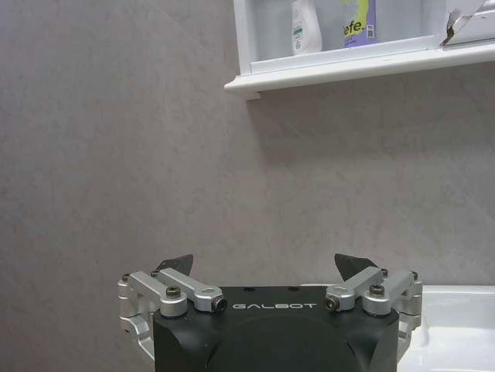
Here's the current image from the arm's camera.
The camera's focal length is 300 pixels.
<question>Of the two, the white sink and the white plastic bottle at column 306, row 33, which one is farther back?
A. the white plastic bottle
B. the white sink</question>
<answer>B</answer>
